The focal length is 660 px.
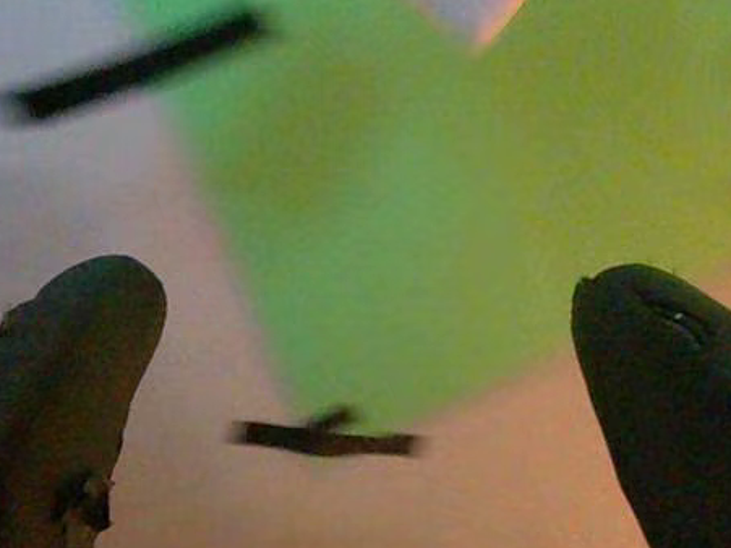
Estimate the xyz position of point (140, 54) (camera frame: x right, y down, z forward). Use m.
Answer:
(-0.094, -0.092, 0.267)

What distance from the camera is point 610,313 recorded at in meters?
0.096

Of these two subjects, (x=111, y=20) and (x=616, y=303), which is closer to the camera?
(x=616, y=303)

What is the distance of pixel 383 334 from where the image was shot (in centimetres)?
37.6

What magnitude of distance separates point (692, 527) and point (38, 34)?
27.1cm

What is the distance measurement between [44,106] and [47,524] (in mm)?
240

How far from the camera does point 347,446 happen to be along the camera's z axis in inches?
15.89

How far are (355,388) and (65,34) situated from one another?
0.239m

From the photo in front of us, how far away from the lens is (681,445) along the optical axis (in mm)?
76

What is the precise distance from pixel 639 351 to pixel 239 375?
0.950ft

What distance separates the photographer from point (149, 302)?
0.096m

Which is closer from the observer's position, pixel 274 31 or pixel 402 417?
pixel 274 31

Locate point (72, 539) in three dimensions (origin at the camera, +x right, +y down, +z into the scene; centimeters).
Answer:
(-3.2, 2.9, 7.1)

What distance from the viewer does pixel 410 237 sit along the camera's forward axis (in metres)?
0.355

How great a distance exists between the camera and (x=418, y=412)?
412 millimetres

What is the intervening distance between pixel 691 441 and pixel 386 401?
330 millimetres

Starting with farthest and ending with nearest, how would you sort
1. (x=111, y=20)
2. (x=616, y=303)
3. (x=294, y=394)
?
(x=294, y=394) → (x=111, y=20) → (x=616, y=303)

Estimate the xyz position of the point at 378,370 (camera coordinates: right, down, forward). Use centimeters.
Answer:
(0.7, 5.5, 38.6)

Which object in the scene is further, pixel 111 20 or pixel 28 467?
pixel 111 20

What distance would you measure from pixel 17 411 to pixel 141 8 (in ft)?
0.788

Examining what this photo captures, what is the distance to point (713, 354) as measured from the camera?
0.076 m

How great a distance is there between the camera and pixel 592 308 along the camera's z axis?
102 millimetres

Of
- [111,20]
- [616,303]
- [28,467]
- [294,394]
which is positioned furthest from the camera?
[294,394]
